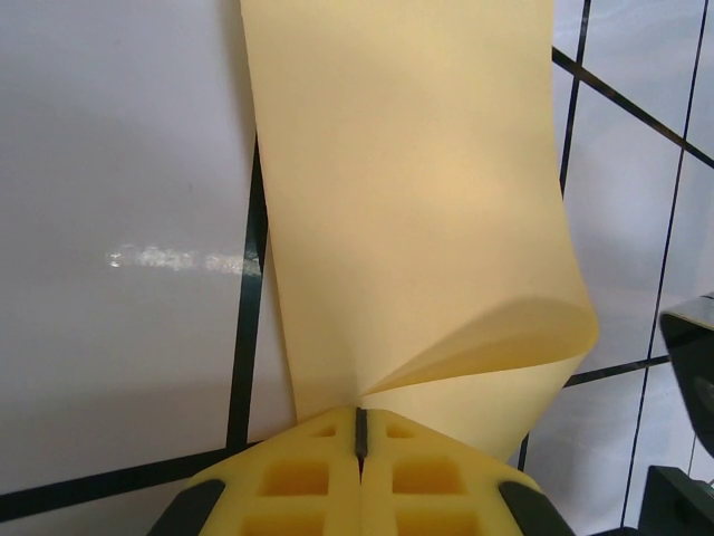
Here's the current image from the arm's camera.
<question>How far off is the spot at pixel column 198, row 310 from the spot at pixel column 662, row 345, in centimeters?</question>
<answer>That's roughly 22.4cm.</answer>
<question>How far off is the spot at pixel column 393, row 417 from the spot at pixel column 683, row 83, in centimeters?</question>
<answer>That's roughly 19.9cm.</answer>
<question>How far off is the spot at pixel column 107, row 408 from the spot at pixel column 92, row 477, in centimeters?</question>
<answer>That's roughly 1.1cm.</answer>
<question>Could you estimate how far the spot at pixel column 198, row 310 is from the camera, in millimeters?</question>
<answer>The camera is 72mm from the spot at pixel column 198, row 310.</answer>
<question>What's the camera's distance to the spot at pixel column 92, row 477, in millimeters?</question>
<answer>It's about 66mm away.</answer>
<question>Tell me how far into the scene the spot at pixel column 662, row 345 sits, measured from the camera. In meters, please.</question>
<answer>0.211m, roughly.</answer>
